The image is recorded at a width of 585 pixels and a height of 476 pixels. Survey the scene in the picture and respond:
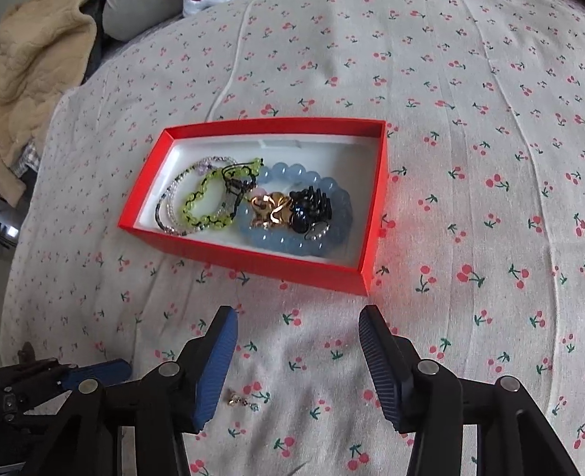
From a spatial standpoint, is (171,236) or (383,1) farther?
(383,1)

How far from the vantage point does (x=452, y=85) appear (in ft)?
0.71

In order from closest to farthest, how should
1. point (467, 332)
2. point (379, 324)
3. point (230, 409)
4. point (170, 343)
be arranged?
point (379, 324), point (467, 332), point (230, 409), point (170, 343)

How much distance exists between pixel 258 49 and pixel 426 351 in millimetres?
359

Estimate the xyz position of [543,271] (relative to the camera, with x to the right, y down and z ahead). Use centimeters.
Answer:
(16.0, 2.1, 13.2)

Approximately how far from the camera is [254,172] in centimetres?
17.7

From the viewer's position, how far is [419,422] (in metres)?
0.06

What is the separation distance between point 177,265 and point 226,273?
49 millimetres

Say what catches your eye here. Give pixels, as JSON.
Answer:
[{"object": "beige blanket", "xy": [27, 57]}]

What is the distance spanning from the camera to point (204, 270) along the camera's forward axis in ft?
0.71

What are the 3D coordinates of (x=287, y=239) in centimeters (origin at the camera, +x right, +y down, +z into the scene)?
(-0.3, 0.1, 16.1)

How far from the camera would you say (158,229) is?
20.0cm

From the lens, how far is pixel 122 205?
26.8 cm

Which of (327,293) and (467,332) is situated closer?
(467,332)

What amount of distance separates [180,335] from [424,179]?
0.21m

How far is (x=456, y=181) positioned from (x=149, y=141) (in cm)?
32.1

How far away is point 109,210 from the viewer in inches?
10.87

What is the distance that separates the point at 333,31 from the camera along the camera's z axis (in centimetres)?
26.2
